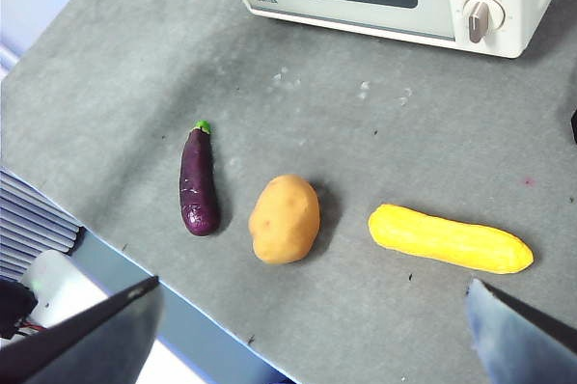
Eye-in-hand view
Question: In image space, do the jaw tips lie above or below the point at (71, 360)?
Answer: above

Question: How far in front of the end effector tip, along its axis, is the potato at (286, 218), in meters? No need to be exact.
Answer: 0.25 m

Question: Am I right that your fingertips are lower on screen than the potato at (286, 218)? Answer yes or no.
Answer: yes

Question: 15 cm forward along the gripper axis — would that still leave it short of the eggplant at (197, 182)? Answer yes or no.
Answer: yes

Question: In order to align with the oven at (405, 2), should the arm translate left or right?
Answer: right

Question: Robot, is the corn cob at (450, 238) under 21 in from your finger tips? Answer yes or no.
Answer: yes

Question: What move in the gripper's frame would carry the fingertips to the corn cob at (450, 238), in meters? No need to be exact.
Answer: 0.11 m right, 0.08 m down, 0.20 m forward

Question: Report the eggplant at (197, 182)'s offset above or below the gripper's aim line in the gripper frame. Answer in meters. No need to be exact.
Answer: 0.08 m down

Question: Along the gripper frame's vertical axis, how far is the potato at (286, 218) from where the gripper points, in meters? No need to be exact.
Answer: 0.08 m down

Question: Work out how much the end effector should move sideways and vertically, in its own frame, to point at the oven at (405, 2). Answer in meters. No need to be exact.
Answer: 0.09 m right, 0.10 m up

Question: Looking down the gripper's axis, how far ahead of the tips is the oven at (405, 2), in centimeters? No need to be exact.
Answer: 35 cm

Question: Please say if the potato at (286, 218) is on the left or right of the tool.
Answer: left

